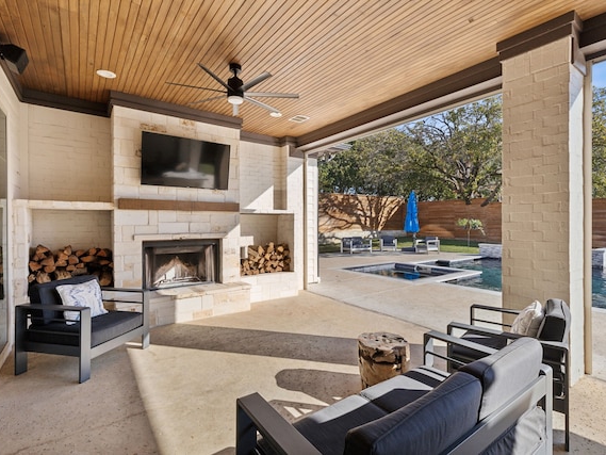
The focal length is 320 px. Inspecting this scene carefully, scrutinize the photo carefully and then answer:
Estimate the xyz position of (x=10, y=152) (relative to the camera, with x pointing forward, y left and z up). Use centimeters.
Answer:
(359, 317, 81)

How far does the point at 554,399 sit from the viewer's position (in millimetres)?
2000

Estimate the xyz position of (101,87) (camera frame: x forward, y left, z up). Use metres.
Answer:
(4.12, 2.52, 1.75)

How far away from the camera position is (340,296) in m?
5.64

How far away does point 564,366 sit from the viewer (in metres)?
1.91

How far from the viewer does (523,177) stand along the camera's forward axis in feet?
9.49

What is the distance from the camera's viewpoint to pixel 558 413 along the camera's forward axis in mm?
2251

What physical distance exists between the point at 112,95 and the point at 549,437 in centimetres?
526

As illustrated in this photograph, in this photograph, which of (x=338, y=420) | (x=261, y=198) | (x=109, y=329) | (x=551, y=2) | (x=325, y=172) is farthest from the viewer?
(x=325, y=172)

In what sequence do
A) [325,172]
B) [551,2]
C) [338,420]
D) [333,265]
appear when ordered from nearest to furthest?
[338,420], [551,2], [333,265], [325,172]

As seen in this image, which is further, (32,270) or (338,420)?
(32,270)

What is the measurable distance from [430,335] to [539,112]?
2186 millimetres

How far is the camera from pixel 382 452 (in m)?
0.83

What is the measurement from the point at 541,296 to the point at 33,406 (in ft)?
13.5

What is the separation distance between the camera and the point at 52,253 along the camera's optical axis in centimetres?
432

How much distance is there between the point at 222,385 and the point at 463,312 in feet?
11.4

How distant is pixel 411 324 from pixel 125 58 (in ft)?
14.6

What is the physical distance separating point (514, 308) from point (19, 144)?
5.85 meters

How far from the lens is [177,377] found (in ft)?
9.30

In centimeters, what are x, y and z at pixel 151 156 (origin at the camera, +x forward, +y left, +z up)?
(446, 205, 97)

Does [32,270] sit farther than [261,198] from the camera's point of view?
No

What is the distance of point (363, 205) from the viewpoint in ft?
49.7

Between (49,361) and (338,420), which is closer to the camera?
(338,420)
